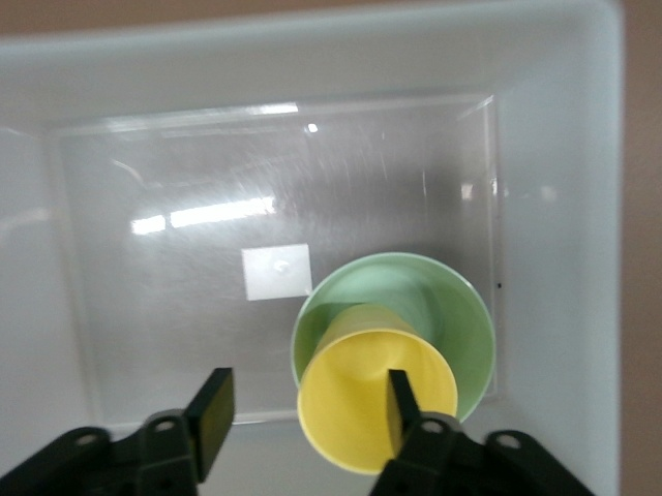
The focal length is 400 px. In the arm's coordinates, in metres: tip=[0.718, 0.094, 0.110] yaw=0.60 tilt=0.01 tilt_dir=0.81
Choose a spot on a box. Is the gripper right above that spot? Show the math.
Box: at (538, 62)
Where the gripper would land: (312, 373)
Gap right in the picture ≈ 0.121 m
Gap up in the picture ≈ 0.155 m
Picture right, in the arm's axes = (cos(yaw), sin(yaw)) = (cos(0.60), sin(0.60)) = (0.825, 0.565)
Picture up, in the arm's axes = (-sin(yaw), cos(yaw)) = (-0.565, 0.825)
Move = gap right · picture right + gap up · picture up = 0.121 · (0.825, 0.565) + 0.155 · (-0.565, 0.825) = (0.012, 0.196) m
New position = tip + move = (0.718, 0.094) + (0.012, 0.196) = (0.730, 0.290) m
Length of the move = √(0.012² + 0.196²) = 0.196 m
Lined up (within 0.02 m)? 0.196 ≥ 0.02, so no
